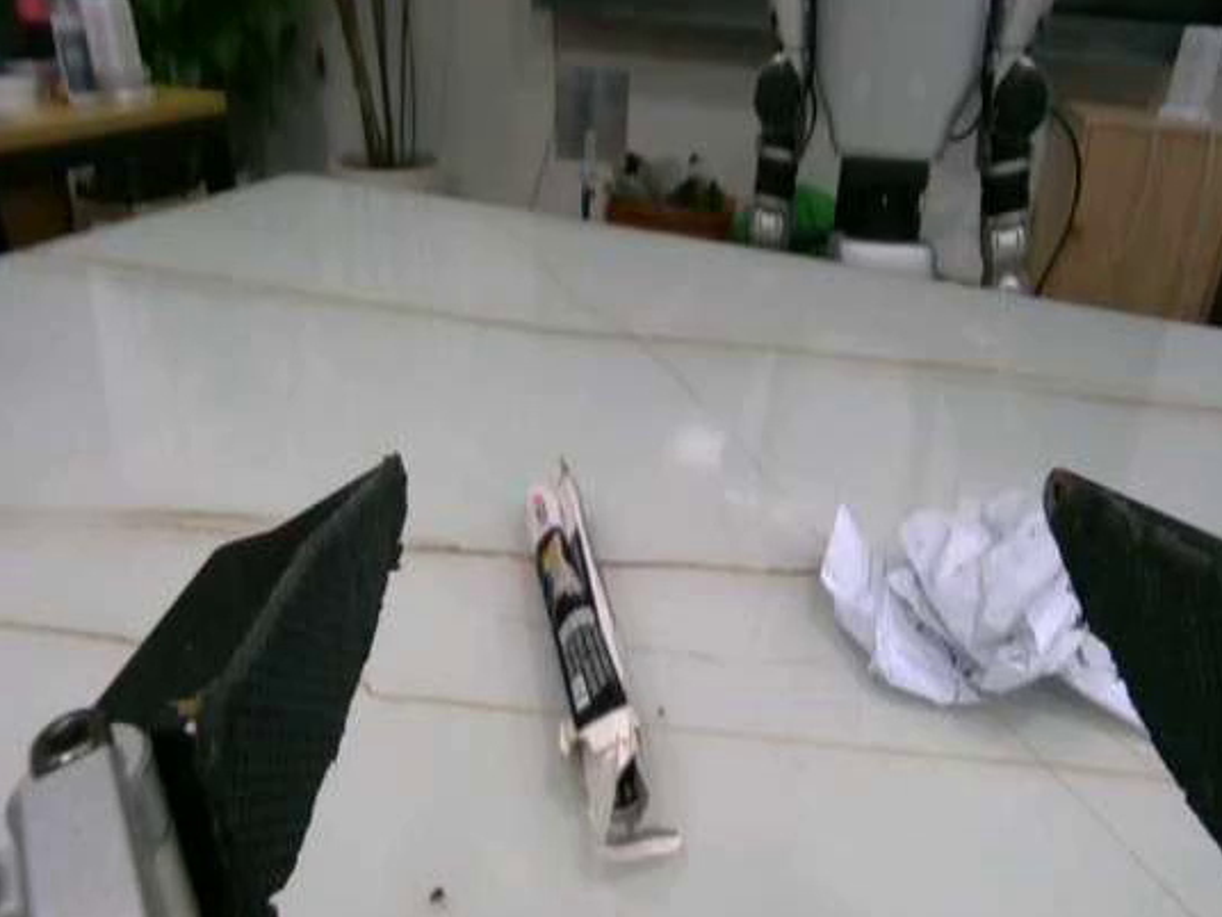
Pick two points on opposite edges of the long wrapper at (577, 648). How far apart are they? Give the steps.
Actual span ≈ 17.7 cm
Edges: (532, 491), (638, 855)
Span in the image = √((638 − 532)² + (855 − 491)²) = 379 px
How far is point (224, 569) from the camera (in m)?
0.089
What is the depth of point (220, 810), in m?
0.070
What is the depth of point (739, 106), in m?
2.256
